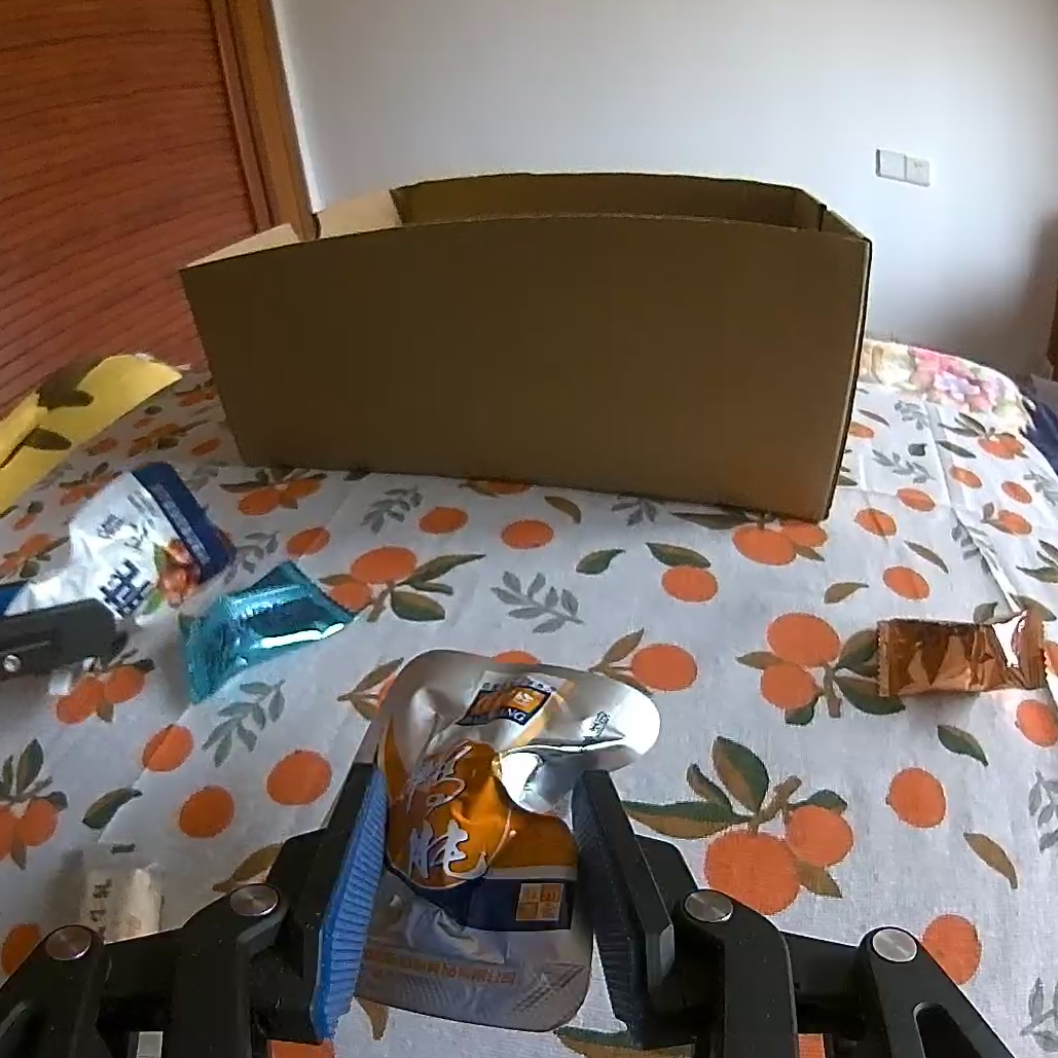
Input: Which one, the crumpled silver-and-orange snack pouch or the teal packet seen at [254, 628], is not the leftmost of the two?
Output: the crumpled silver-and-orange snack pouch
Input: Were the wrist camera rolled upside down about its lens axis, would the brown wrapper show up to the right or left of the small white packet seen at [115, 888]?
Output: left
Input: If a push sent the teal packet seen at [254, 628] sliding toward the crumpled silver-and-orange snack pouch, which direction would it head from the camera's viewpoint, right or left?
Output: right
Input: To make the brown wrapper as far from the camera as the crumpled silver-and-orange snack pouch, which way would the brown wrapper need to move, away from the camera or toward the camera?
Output: toward the camera
Input: Suppose someone exchanges the positions of the small white packet seen at [115, 888] and the brown wrapper; where would the brown wrapper sit relative to the small white packet seen at [115, 888] in the photo, left or right?
Output: left
Input: A robot reported the crumpled silver-and-orange snack pouch as the less distant object compared with the teal packet seen at [254, 628]. Was that report accurate?
Output: yes
